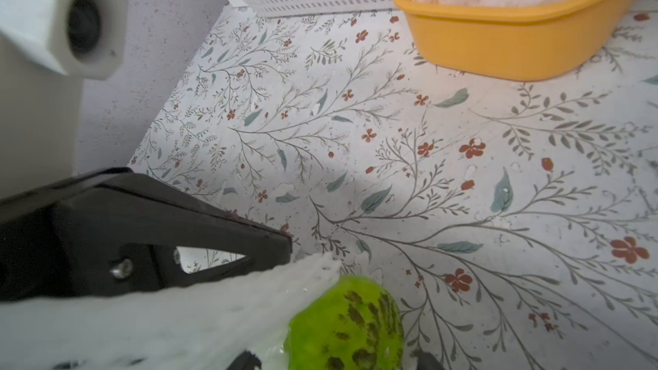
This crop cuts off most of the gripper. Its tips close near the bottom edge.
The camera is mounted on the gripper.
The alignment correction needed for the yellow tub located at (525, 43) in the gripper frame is 12 cm right and 11 cm up.
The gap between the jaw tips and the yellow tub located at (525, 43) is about 21 cm.
